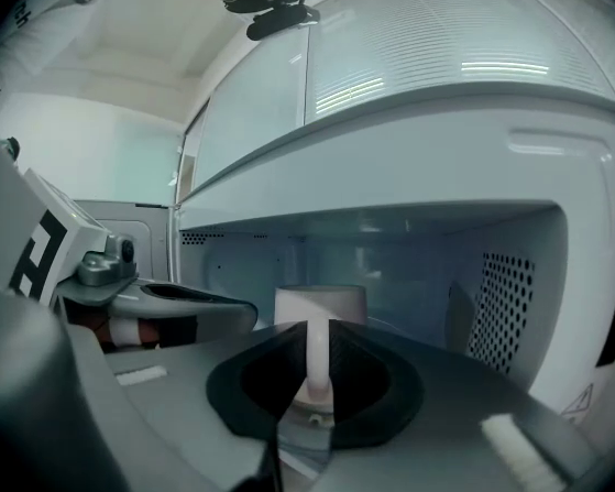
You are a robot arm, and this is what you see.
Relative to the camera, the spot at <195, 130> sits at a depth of 189 centimetres.
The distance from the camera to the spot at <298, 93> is 61 centimetres.
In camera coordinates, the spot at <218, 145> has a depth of 110 centimetres.
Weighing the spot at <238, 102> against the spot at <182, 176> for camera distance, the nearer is the spot at <238, 102>.
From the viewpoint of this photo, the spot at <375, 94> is 41 centimetres away.
